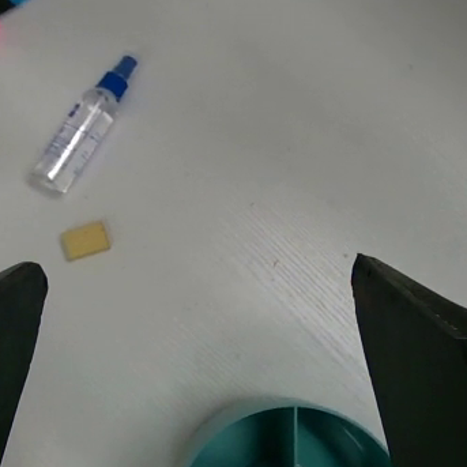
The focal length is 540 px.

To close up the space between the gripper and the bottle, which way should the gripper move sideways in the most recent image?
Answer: Left
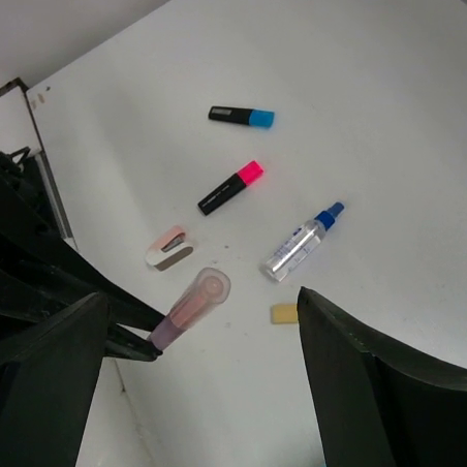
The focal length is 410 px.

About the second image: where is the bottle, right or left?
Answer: Right
